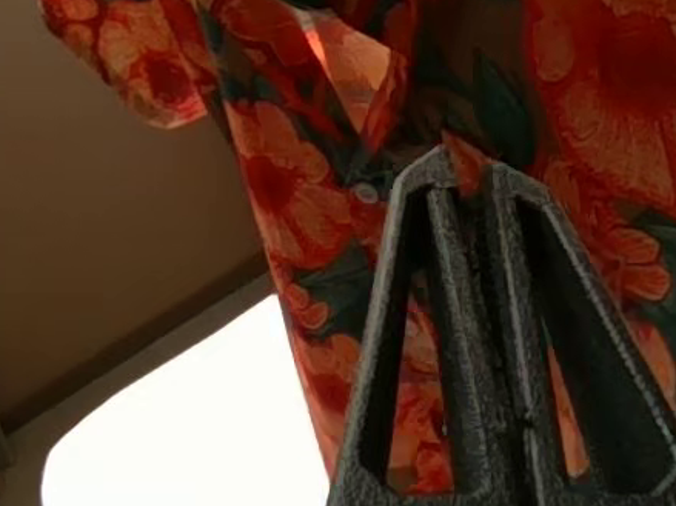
**Question:** From this vantage point, how far off is the point at (20, 11)? Give it in feet. Number only.
**Answer:** 4.9

**Question:** How far is the point at (20, 11) located from the point at (48, 323)? Give it in feet. Number only.
**Answer:** 1.9

**Question:** What's the depth of the point at (193, 428) in this frame? Give it in feet. Number only.
**Answer:** 3.2

**Question:** The point at (220, 443) closer than the point at (28, 176)?
**Answer:** Yes

**Question:** Give the depth of the point at (48, 323) relative to the camera. Give it in feet. Number only.
**Answer:** 5.9

**Question:** Of the point at (174, 256) and the point at (39, 57), which has the smaller depth?
**Answer:** point at (39, 57)

**Question:** What is the distance between the point at (39, 57) and the point at (193, 428), measured point to point? Give it in feet. Number only.
**Answer:** 2.7

